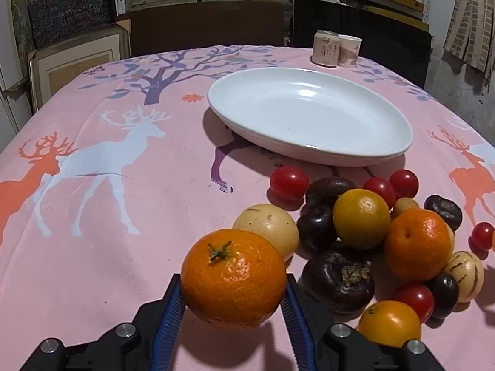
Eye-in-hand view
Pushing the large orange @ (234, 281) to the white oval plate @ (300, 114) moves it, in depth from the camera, farther
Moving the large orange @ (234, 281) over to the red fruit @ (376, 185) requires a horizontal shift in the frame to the right.
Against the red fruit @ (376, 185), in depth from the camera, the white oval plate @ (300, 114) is farther.
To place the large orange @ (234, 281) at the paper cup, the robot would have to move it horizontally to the right in the image.
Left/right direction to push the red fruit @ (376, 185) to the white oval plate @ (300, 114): left.
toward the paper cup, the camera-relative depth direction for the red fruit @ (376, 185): farther
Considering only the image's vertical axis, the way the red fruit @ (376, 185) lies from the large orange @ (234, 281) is up.
